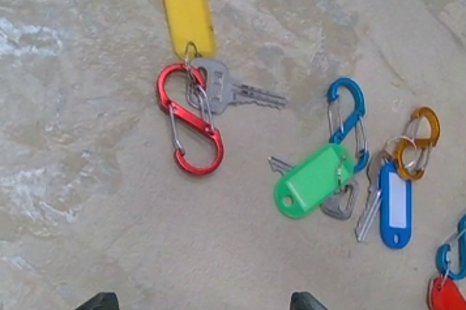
Counting everything to the gripper's left as seen by the camera, is the green-tagged key @ [324, 171] one of the things counted?
A: yes
B: no
B: no
If the wrist rolled 180 degrees so the camera is upside down, would the blue clip @ [464, 229] show up to the left or right of the green-tagged key @ [324, 171]?
A: right
B: left
B: left
In standard image coordinates, where y grows downward, which of the blue clip @ [464, 229] or the red-tagged key @ [449, 306] has the smaller y value?
A: the blue clip
B: the red-tagged key
A: the blue clip
Which image direction, right or left, takes a centred tool away from the red-tagged key @ [449, 306]?
A: right
B: left
B: left
Would a sideways shift to the camera's right take the gripper toward or away from the red-tagged key @ [449, 306]?
A: toward
B: away from
A: toward
To get the blue clip @ [464, 229] more centred, should the arm rotate the camera a bit left?
A: yes
B: no
B: no
